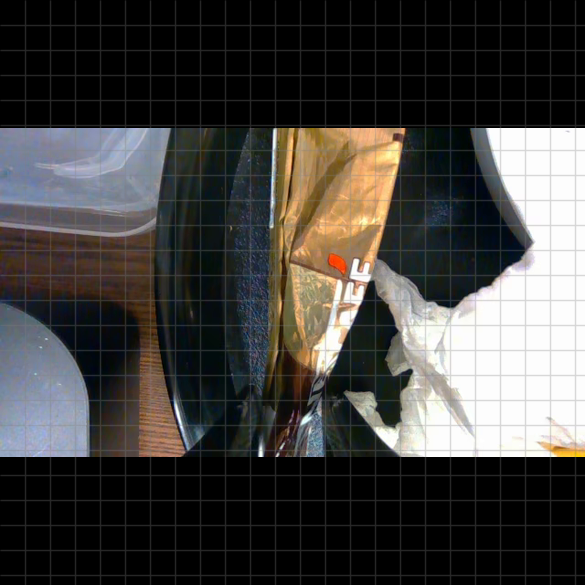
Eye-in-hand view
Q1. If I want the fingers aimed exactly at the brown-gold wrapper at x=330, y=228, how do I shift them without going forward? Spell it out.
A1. Right nine millimetres, up fifty-six millimetres

